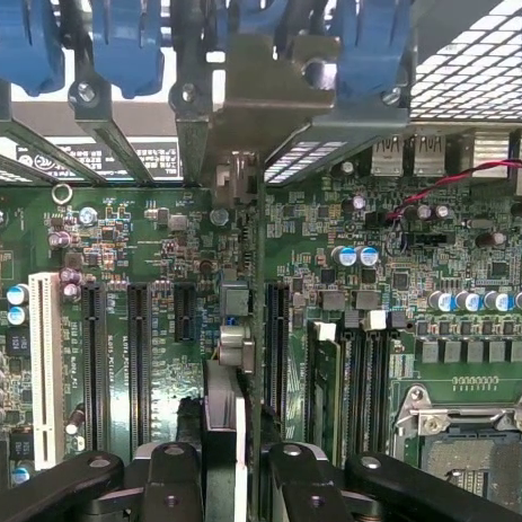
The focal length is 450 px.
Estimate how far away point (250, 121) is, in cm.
9.4
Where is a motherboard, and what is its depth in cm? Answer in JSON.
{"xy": [156, 258], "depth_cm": 19.9}
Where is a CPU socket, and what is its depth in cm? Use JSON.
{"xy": [472, 451], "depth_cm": 20.7}
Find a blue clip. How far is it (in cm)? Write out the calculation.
Location: (121, 45)
Edges: (92, 50), (160, 47)
Size in the image = √((160 - 92)² + (50 - 47)²) = 68 px
Actual size ≈ 1.2 cm
Distance = focal length × actual size / size in the image = 450 × 1.2 / 68 = 7.9 cm
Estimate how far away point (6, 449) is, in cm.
20.0
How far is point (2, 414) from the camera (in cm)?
20.1
